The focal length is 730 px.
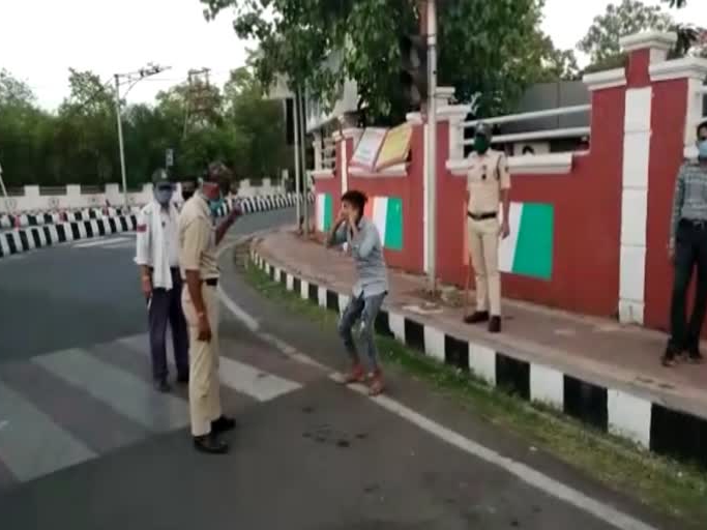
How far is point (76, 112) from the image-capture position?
151 feet

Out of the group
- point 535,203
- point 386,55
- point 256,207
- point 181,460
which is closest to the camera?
point 181,460

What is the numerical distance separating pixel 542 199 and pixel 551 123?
9925 mm

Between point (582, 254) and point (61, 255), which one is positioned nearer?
point (582, 254)

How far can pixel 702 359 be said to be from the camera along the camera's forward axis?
562cm

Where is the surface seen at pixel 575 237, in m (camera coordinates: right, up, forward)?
(2.33, 0.29, 7.67)

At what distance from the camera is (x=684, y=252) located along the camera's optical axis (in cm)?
547

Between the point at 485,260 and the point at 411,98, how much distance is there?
2919 mm

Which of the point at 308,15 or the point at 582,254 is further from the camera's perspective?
the point at 308,15

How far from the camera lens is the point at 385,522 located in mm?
3691

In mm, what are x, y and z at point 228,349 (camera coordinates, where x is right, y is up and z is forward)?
(-1258, -848, 7399)

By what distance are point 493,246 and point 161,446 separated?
3545 mm

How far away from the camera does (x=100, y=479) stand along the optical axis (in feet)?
14.0

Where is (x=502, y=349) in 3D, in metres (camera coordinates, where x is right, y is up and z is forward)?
(1.23, -0.69, 6.02)

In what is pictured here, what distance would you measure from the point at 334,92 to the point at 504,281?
6.81 m

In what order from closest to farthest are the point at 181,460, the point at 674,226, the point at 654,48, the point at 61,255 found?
1. the point at 181,460
2. the point at 674,226
3. the point at 654,48
4. the point at 61,255

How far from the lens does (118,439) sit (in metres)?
4.90

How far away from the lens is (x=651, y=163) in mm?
6680

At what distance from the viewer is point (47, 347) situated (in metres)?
7.48

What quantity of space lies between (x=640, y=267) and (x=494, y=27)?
7715 mm

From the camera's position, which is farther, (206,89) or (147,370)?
(206,89)

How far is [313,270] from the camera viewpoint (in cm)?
1163

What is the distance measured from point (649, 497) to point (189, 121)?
5563cm
